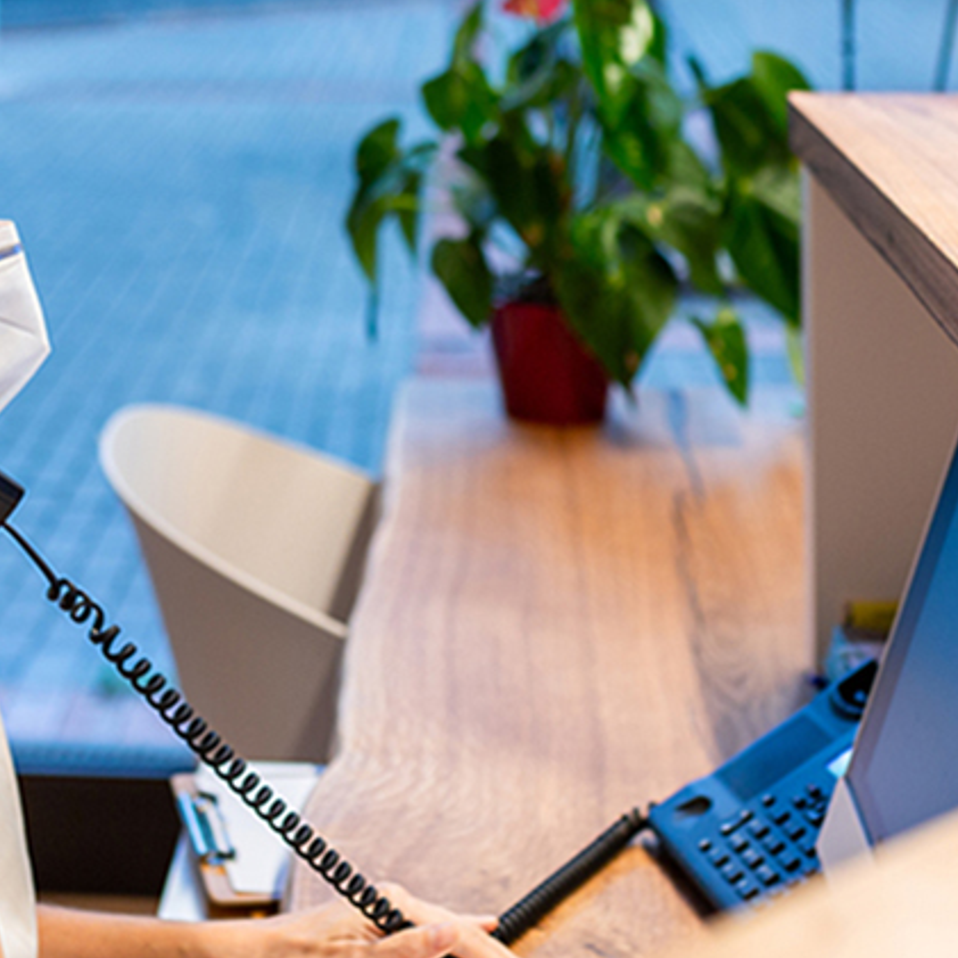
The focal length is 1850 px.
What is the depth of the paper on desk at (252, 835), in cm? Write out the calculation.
Edges: (258, 762), (258, 900)
Real size ≈ 12.1 cm
Apparent size = 900 − 762 = 138 px
Depth = focal length × real size ÷ apparent size = 1850 × 12.1 ÷ 138 = 162.2 cm
